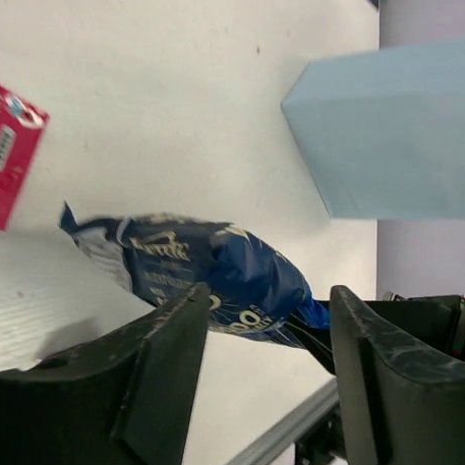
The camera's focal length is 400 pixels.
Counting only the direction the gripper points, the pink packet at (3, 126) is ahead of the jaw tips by 13.7 cm.
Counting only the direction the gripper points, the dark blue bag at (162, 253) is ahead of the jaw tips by 4.4 cm.
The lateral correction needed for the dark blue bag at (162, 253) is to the left.
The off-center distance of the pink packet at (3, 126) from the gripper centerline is 17.4 cm to the left.
